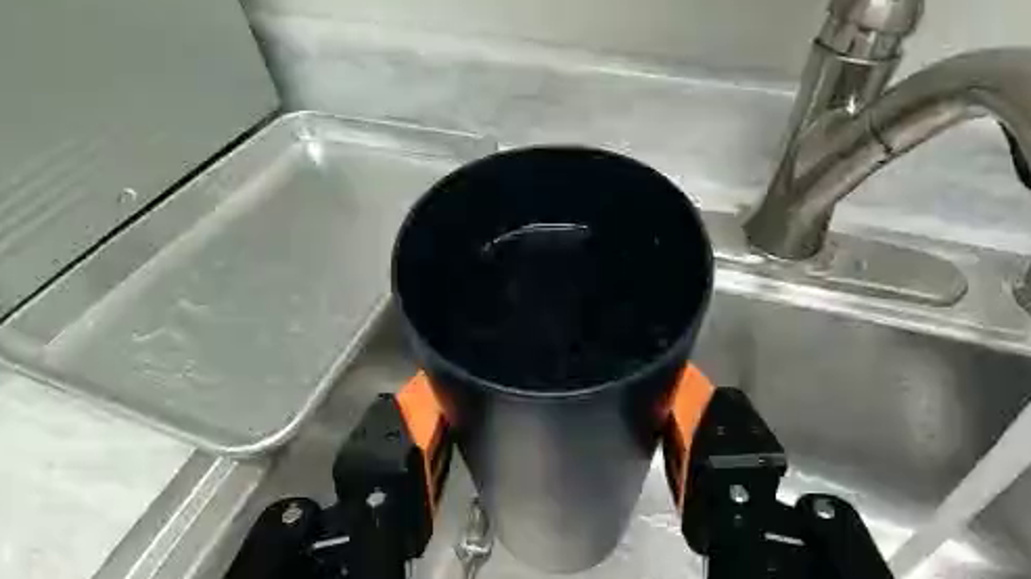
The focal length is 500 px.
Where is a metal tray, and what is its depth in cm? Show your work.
Location: (210, 322)
Edge pixels: (114, 404), (460, 134)
Apparent size = √((460 − 114)² + (404 − 134)²) = 439 px
True size ≈ 32.3 cm
Depth = focal length × true size / apparent size = 500 × 32.3 / 439 = 36.8 cm
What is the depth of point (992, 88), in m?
0.17
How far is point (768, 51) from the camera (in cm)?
39.2
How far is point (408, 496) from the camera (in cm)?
12.6
